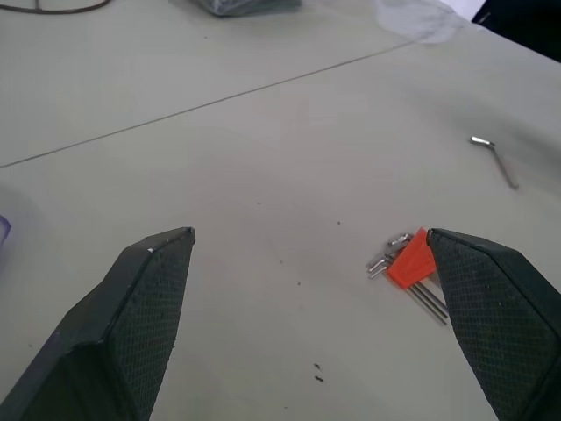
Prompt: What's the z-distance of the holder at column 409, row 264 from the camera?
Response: 0.210 metres

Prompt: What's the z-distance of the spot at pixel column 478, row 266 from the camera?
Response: 0.078 metres

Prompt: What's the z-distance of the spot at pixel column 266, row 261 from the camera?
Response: 0.190 metres

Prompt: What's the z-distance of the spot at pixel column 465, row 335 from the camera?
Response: 0.083 metres

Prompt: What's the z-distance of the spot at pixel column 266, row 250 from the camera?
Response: 0.196 metres

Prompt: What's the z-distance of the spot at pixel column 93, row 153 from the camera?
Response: 0.221 metres

